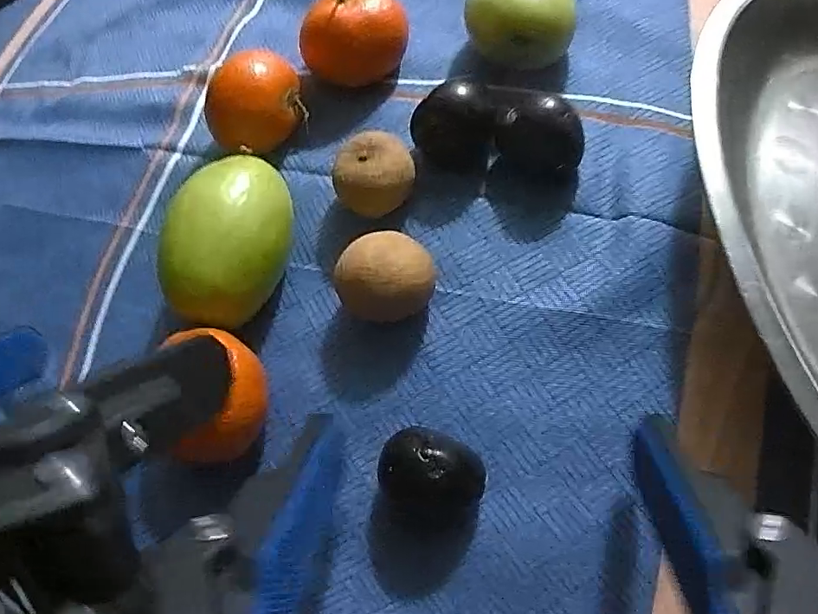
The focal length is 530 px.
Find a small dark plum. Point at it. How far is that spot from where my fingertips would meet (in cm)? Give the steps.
Where the fingertips would meet: at (487, 432), depth ≈ 12.9 cm
Small dark plum: at (430, 475), depth ≈ 11.5 cm
Ahead = object depth − fingertip depth = 11.5 − 12.9 = -1.4 cm
Right of the fingertips ≈ -1.3 cm
Down from the fingertips ≈ 0.6 cm
Straight-line distance = √(ahead² + right² + down²) = √((-1.4)² + (-1.3)² + 0.6²) = 2.0 cm
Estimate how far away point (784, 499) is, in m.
0.122
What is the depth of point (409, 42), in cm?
18.8
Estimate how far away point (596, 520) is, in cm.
12.5
